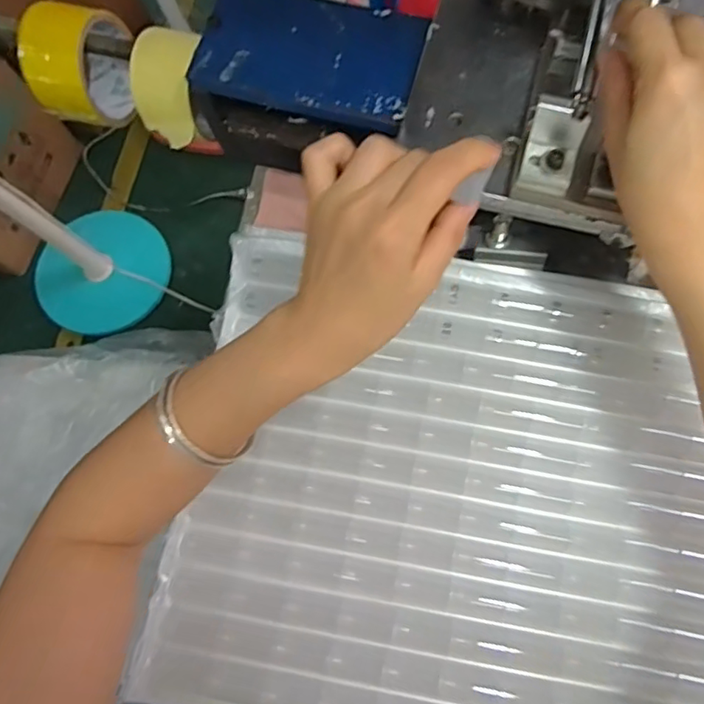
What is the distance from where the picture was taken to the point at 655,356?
0.377 metres

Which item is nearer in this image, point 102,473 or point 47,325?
point 102,473

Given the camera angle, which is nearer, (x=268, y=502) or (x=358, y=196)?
(x=358, y=196)

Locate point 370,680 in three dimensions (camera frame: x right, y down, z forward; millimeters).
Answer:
(13, 221, 355)

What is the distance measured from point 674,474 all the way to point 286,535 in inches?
10.93

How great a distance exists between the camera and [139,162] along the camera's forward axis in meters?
1.325

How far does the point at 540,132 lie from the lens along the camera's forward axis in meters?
0.326

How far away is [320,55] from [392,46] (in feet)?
0.175

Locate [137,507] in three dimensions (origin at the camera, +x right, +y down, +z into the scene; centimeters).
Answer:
(-11.5, 8.6, 31.3)

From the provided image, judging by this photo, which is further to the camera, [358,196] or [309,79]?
[309,79]

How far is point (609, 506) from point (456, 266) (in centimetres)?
20.7

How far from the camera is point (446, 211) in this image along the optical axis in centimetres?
27.4

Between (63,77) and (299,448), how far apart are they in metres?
0.369

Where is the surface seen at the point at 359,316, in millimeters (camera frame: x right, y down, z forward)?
(5, -17, 270)

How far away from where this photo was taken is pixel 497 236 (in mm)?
398

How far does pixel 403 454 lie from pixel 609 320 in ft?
0.599

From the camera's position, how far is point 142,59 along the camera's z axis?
47.9 centimetres

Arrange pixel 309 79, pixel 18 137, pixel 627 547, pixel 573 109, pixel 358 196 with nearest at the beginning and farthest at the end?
pixel 358 196, pixel 573 109, pixel 627 547, pixel 309 79, pixel 18 137

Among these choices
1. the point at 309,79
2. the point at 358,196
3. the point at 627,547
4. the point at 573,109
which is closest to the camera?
the point at 358,196

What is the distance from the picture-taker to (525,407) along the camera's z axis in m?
0.387

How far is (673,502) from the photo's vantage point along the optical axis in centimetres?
35.1

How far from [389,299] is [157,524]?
19.1cm

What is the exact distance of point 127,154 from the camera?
1323 millimetres
